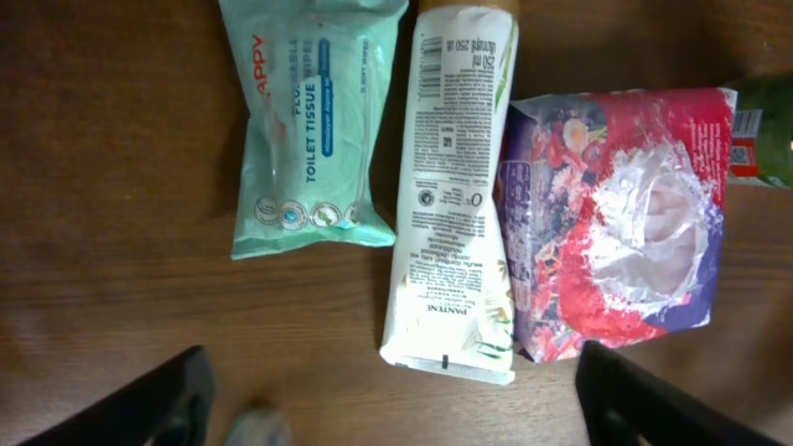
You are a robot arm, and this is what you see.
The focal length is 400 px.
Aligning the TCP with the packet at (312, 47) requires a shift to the left.
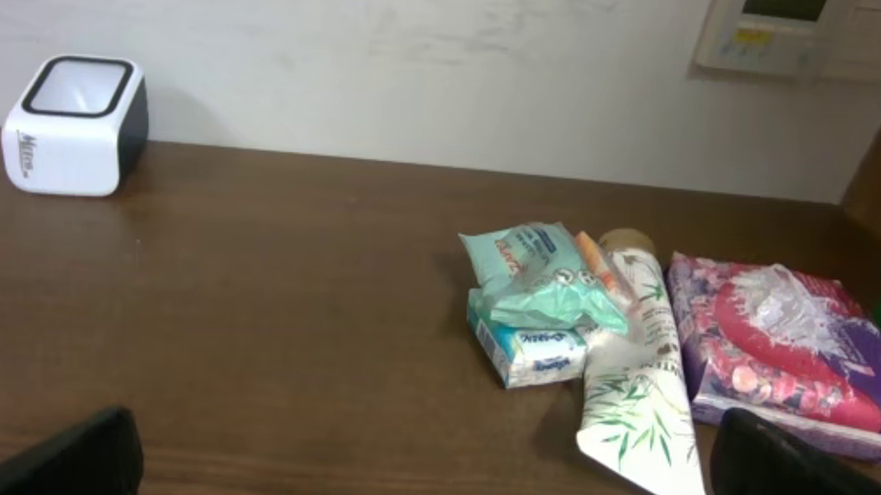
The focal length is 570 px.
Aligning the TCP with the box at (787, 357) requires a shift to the right.
